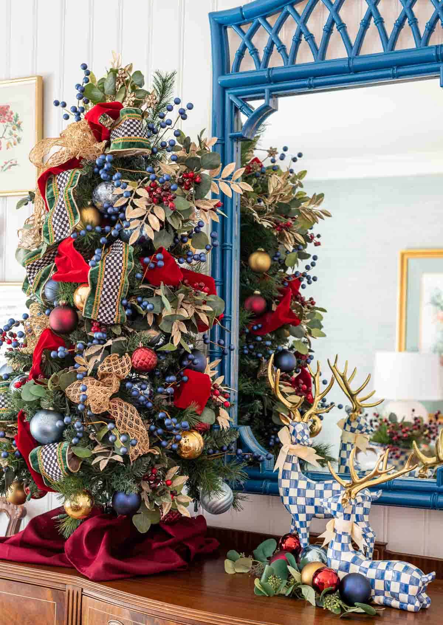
Question: Compute the depth of the gold ribbon bow at pixel (x=69, y=149) in camera coordinates.
Answer: 7.7 feet

Question: Distance of the eucalyptus sprig on table from the lens?
Answer: 7.4 feet

Question: Please estimate how far the spot at pixel (x=442, y=255) lies from the eucalyptus sprig on table at pixel (x=287, y=579).
Answer: 2.7 feet

Question: How far does the gold antler at pixel (x=370, y=476) sit from the standing reindeer figurine at pixel (x=299, y=447)?
Answer: 0.7 feet

Question: Looking at this photo, what's the depth of the red velvet ribbon at pixel (x=27, y=448)?
Answer: 7.5 feet

Question: depth of the gold antler at pixel (x=370, y=476)
Answer: 7.2 feet

Question: The standing reindeer figurine at pixel (x=299, y=447) — depth?
Answer: 7.6 feet

